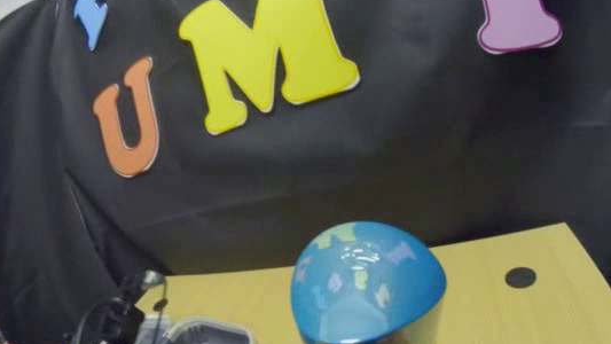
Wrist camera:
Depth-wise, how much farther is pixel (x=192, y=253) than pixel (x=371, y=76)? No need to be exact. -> 31 cm behind.
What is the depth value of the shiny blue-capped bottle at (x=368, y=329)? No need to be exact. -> Around 7 cm.
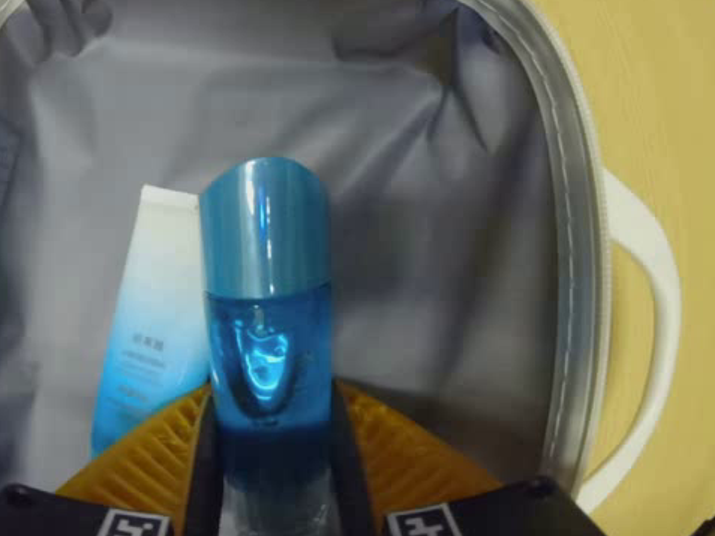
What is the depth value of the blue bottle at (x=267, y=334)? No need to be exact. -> Around 12 cm.
